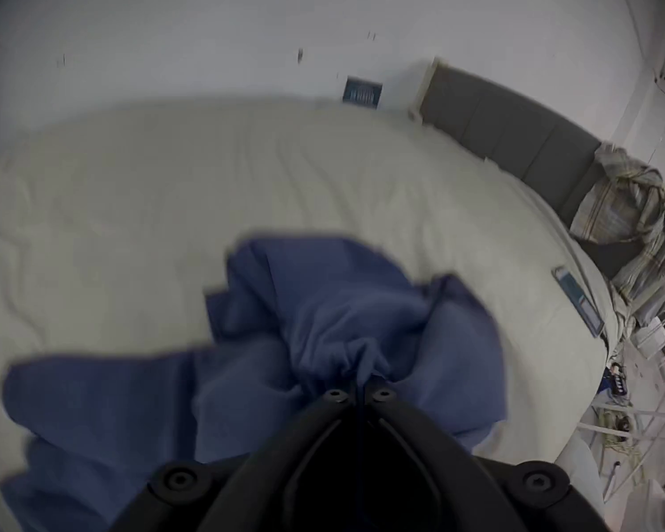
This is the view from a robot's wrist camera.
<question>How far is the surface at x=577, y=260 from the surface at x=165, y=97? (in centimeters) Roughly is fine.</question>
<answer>132 cm</answer>
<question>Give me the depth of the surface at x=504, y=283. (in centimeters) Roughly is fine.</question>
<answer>30 cm</answer>
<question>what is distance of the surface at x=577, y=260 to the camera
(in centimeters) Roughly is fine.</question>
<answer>40 cm</answer>
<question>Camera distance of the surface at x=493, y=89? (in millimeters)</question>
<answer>616 mm</answer>
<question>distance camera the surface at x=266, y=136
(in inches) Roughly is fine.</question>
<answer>18 in</answer>
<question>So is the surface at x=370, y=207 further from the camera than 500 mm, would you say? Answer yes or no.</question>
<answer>no</answer>
